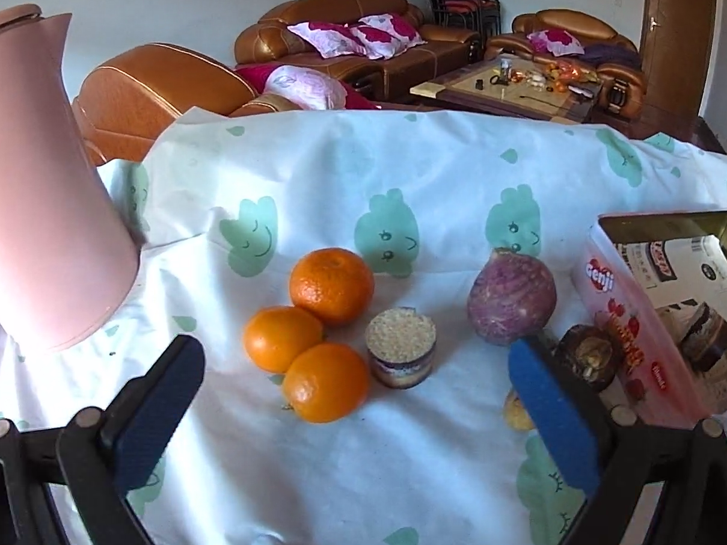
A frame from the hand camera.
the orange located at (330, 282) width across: 1.7 inches
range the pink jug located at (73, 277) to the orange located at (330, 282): 6.7 inches
